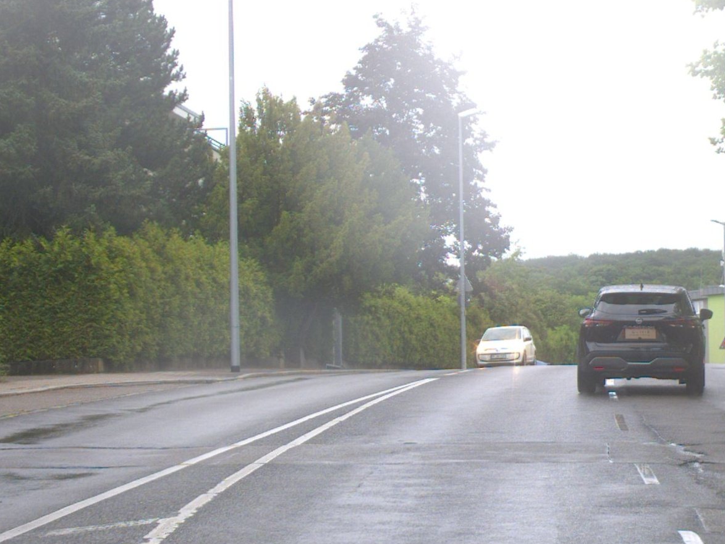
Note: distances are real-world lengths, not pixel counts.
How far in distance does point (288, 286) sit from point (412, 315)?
17797mm

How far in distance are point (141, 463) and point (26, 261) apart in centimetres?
2689

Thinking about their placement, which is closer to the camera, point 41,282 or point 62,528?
point 62,528

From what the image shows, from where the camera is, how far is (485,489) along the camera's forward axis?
15787 mm

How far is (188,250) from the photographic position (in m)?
50.9

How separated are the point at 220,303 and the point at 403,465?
35.3 m

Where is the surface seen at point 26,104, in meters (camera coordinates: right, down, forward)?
(-7.43, -3.69, 47.30)

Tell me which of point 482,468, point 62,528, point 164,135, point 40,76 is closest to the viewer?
point 62,528

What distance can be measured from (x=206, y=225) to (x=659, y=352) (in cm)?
3242

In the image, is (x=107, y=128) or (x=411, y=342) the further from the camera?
(x=411, y=342)

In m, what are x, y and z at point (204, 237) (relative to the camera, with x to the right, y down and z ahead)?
(-4.60, -1.00, 62.20)

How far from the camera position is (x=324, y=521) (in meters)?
14.0

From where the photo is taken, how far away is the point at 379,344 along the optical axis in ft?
241

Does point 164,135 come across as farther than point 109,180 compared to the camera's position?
Yes

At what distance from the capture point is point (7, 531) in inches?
526

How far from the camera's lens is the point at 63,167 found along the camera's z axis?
1882 inches

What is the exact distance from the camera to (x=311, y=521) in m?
14.1

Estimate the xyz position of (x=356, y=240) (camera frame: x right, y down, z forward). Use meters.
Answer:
(-0.18, -0.90, 61.02)

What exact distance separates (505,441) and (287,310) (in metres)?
40.3

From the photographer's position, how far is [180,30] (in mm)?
62064

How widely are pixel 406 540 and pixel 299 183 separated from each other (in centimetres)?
5068

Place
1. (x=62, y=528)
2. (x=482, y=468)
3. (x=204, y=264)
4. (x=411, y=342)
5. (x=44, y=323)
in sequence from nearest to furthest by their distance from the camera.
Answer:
(x=62, y=528)
(x=482, y=468)
(x=44, y=323)
(x=204, y=264)
(x=411, y=342)

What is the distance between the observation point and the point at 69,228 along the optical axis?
47.6 meters
